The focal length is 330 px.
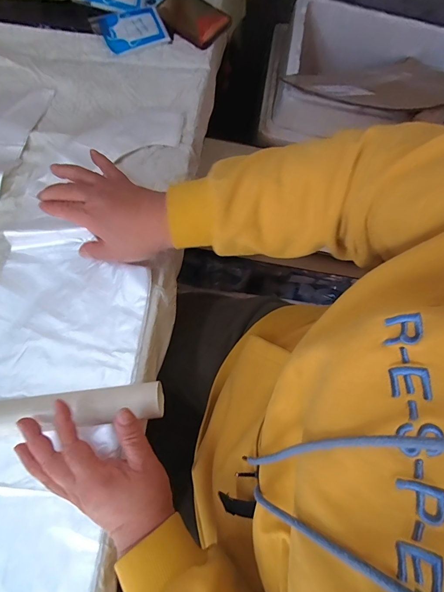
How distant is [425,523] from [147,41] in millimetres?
642

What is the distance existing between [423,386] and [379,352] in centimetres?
3.0

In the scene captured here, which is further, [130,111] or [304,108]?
[304,108]

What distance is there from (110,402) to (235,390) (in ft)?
0.486

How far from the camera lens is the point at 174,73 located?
1.667 ft

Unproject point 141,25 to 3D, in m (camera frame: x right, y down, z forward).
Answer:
(-0.122, -0.407, 0.514)

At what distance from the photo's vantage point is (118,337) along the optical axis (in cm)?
38.9

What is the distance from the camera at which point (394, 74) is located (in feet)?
2.463

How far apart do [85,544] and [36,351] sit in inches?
8.44

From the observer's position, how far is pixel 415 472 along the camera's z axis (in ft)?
0.591

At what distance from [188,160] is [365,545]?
1.482ft

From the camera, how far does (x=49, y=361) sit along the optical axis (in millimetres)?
375

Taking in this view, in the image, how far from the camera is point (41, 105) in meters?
0.480

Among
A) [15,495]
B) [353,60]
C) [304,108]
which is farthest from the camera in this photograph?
[353,60]

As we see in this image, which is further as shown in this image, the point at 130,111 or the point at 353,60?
the point at 353,60

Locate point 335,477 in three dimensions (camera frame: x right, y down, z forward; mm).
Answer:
(73, 118, 210)

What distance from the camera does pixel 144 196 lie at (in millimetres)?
373

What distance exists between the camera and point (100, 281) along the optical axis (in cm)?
40.9

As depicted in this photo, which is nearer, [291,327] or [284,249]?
[284,249]

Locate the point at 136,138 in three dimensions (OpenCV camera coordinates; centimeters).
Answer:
(-12.1, -22.0, 46.9)

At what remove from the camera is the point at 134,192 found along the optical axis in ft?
1.238

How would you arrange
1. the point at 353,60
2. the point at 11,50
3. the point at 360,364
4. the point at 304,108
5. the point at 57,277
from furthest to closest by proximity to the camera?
1. the point at 353,60
2. the point at 304,108
3. the point at 11,50
4. the point at 57,277
5. the point at 360,364
